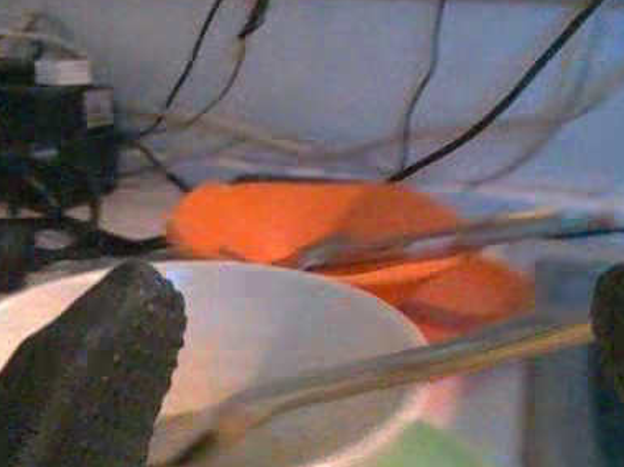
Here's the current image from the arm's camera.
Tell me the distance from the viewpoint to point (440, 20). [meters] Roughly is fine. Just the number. 0.55
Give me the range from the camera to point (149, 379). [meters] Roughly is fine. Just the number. 0.09
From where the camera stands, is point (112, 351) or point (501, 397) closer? point (112, 351)
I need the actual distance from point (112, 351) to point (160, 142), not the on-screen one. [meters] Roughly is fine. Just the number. 0.62
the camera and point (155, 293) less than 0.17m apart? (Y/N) Y.
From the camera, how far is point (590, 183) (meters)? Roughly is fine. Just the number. 0.56
